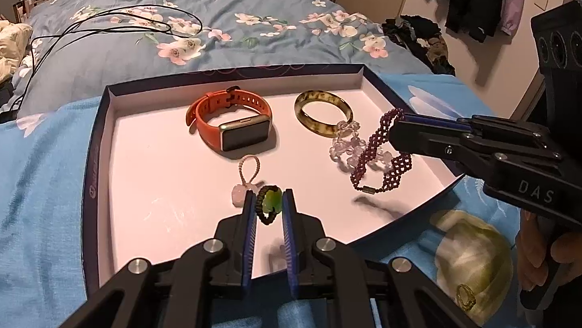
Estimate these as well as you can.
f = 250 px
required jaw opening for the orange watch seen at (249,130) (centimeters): 6.6
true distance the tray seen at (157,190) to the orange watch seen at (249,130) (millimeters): 84
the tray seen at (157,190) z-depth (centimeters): 16.2
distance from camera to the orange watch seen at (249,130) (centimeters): 19.3
